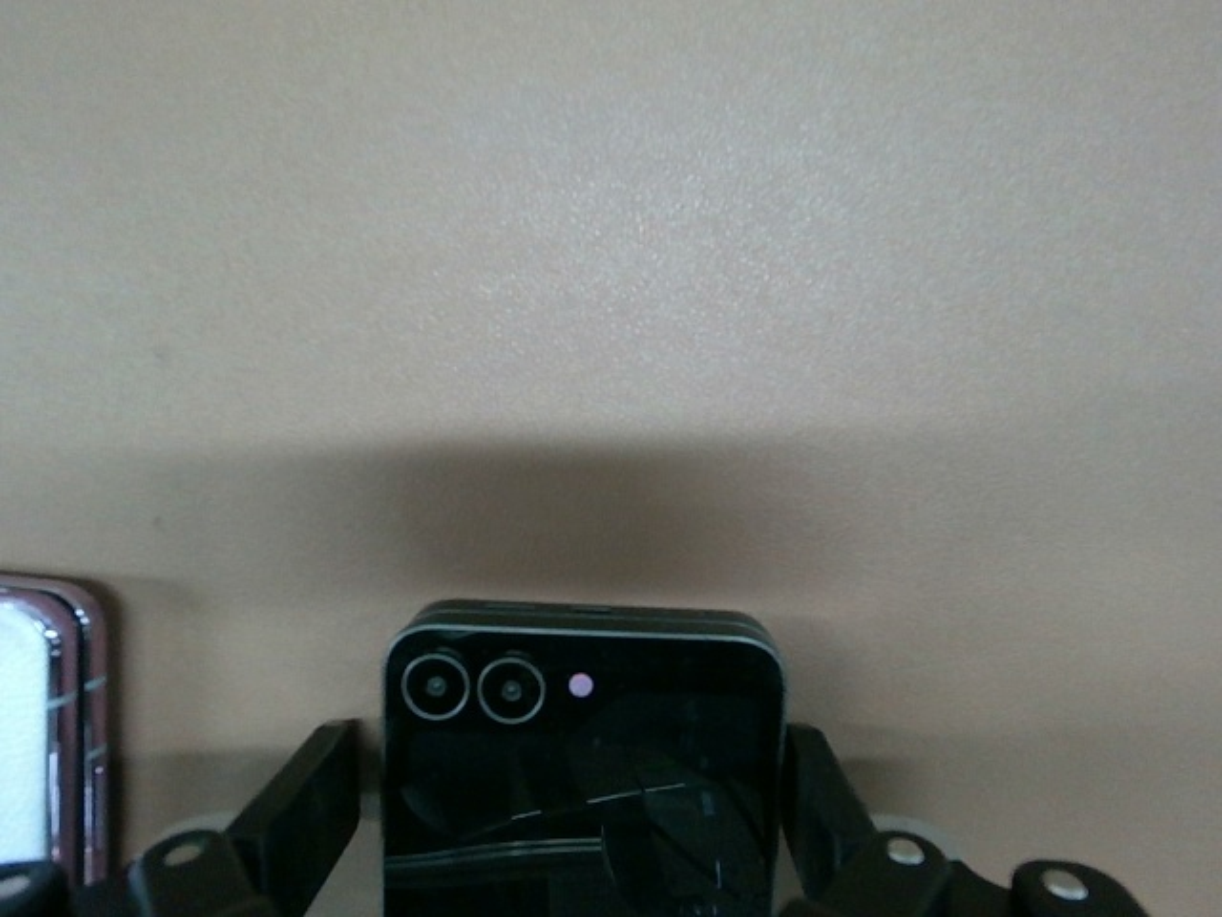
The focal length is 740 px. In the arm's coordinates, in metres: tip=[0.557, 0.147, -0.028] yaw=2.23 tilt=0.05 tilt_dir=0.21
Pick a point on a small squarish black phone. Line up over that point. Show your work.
Small squarish black phone: at (583, 755)
Going straight down, the gripper lands at: (570, 746)
Offset right in the image ≈ 0.006 m
Offset up in the image ≈ 0.017 m
Image right, in the arm's axes = (cos(yaw), sin(yaw)) = (cos(2.23), sin(2.23)) = (-0.612, 0.790)
Image up, in the arm's axes = (-sin(yaw), cos(yaw)) = (-0.790, -0.612)
Move = offset right × image right + offset up × image up = 0.006 × (-0.612, 0.790) + 0.017 × (-0.790, -0.612) = (-0.017, -0.006) m
Goal = tip + move = (0.557, 0.147) + (-0.017, -0.006) = (0.540, 0.141) m
Distance to move = √((-0.017)² + (-0.006)²) = 0.018 m
Already lined up (within 0.02 m)? 0.018 < 0.02, so yes
